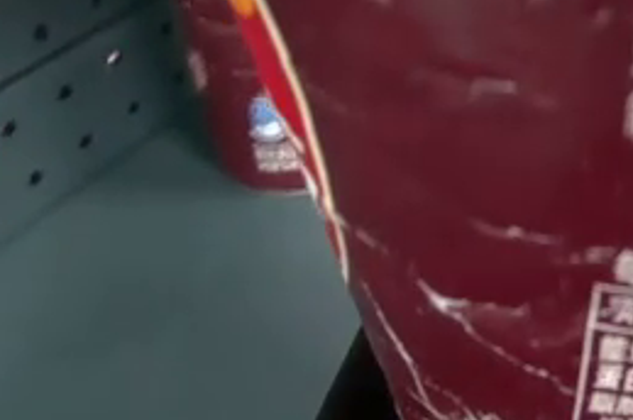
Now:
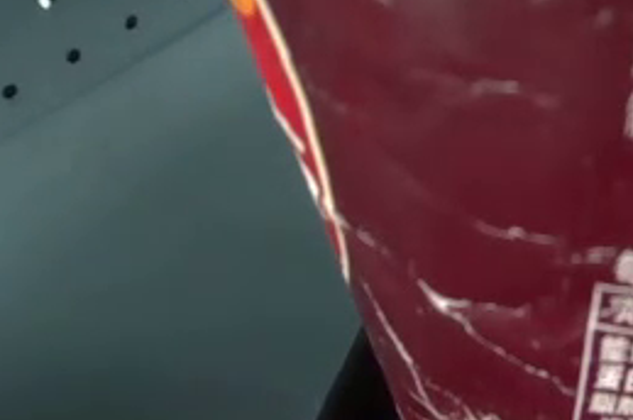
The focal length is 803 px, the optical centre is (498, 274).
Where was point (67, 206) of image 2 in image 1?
[38, 321]
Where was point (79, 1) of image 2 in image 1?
[36, 129]
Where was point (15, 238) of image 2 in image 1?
out of view
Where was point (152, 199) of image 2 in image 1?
[118, 308]
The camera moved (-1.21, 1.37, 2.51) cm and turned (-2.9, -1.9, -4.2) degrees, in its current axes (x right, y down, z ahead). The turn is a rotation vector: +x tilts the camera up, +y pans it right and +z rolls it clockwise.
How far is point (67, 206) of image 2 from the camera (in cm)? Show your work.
In image 1: (38, 321)
Lens distortion: small
With the camera's turn undone = (38, 321) rotated by (2.9, 1.9, 4.2) degrees = (72, 248)
Parallax in y = 248 - 206 = 42 px
Pixels from centre = 248 - 274 = -26 px
Depth = (focal length * move down - pixels from centre * move ahead) / parallax = (803 * 1.37 - (-26) * 2.51) / 42 = (1100.11 - (-65.26)) / 42 = 1165.37 / 42 = 27.7 cm
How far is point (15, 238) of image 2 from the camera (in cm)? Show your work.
In image 1: out of view, so can't triangulate
Estimated depth: about 26.1 cm
